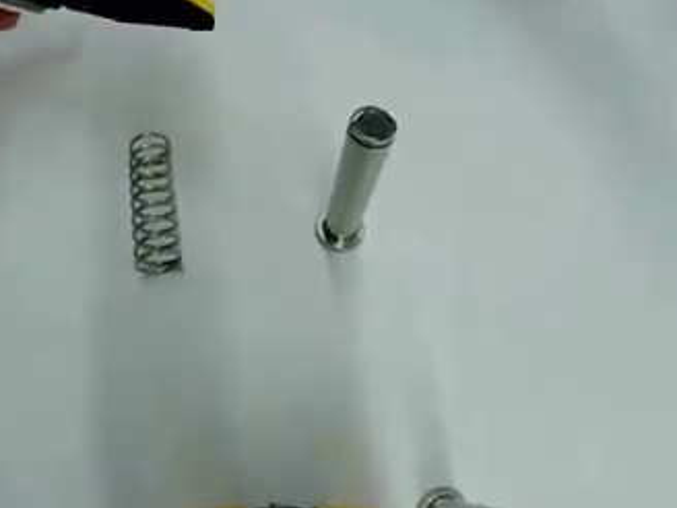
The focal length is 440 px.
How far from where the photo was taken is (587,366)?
5.91 inches

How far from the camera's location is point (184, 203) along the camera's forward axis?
5.91 inches

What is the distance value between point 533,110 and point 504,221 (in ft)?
0.262

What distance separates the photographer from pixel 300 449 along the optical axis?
12.2 cm

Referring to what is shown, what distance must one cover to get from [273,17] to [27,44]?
0.139 metres

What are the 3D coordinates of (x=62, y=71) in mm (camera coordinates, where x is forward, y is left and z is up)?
(173, 130, 98)

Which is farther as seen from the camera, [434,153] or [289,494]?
[434,153]

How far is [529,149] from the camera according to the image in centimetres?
19.1

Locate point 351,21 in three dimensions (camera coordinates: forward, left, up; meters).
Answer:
(0.210, -0.012, 0.124)

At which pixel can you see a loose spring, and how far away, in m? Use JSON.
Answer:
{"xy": [153, 205], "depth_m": 0.146}

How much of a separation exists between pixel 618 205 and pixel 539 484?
14.1 centimetres

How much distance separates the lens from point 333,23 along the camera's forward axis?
0.207 meters

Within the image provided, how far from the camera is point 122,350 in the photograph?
125 mm

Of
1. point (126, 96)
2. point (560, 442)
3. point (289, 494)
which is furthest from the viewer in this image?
point (126, 96)

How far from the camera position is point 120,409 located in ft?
0.383

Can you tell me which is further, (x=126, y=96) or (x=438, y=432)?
(x=126, y=96)

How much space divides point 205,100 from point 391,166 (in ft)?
0.268

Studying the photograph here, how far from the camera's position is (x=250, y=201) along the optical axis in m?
0.154
